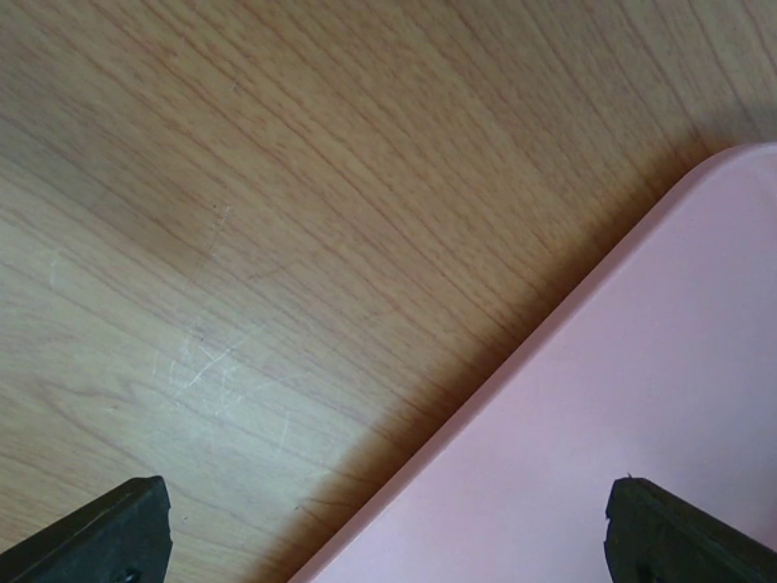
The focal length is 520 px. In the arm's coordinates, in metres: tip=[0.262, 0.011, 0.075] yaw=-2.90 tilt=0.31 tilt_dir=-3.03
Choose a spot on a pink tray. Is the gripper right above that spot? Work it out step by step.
Pink tray: at (669, 373)
Where the gripper would land: (321, 345)
Error right in the image ≈ 0.129 m
Error up in the image ≈ -0.032 m
Image right, in the arm's axes = (cos(yaw), sin(yaw)) = (cos(-2.90), sin(-2.90)) = (-0.971, -0.239)
Image up, in the arm's axes = (-sin(yaw), cos(yaw)) = (0.239, -0.971)
Move = error right · image right + error up · image up = 0.129 · (-0.971, -0.239) + (-0.032) · (0.239, -0.971) = (-0.133, 0.000) m
New position = tip + move = (0.262, 0.011) + (-0.133, 0.000) = (0.129, 0.011) m
Length of the move = √((-0.133)² + 0.000²) = 0.133 m
Lined up (within 0.02 m)? 0.133 ≥ 0.02, so no
